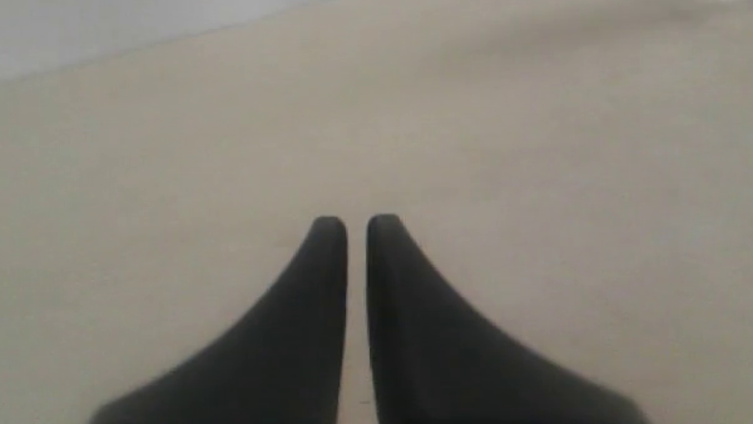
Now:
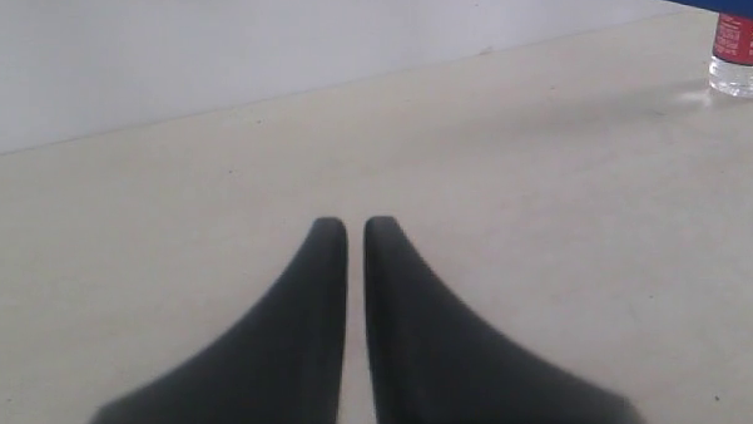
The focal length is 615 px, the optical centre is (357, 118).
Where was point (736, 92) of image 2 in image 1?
out of view
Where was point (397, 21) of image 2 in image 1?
out of view
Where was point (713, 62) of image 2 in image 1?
out of view
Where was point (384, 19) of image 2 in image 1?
out of view
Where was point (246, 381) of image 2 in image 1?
on the gripper
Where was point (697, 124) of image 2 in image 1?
out of view
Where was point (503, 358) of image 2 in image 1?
on the gripper
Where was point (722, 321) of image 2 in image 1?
out of view
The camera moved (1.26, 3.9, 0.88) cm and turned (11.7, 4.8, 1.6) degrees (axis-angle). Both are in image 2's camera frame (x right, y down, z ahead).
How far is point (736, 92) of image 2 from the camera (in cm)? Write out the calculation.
Match in image 1: out of view, so can't triangulate
Estimated depth ≈ 60.3 cm
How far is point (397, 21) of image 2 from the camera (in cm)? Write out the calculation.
Match in image 1: out of view, so can't triangulate
Estimated depth ≈ 68.4 cm
